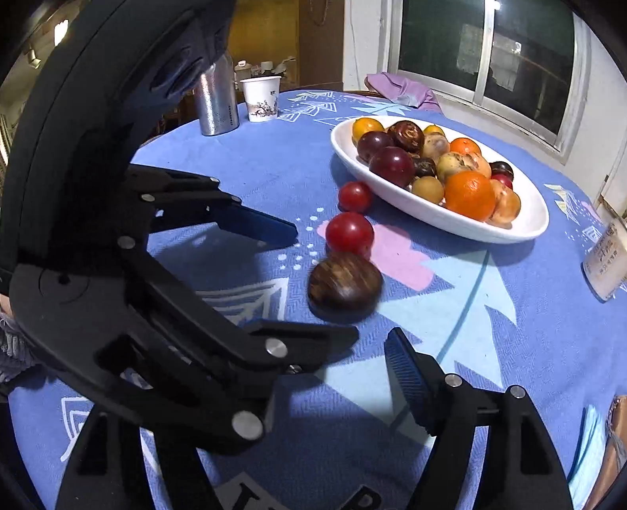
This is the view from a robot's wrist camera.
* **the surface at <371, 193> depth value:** 7.4 in
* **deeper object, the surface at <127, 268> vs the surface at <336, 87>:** The surface at <336, 87>
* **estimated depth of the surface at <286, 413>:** 3.9 in
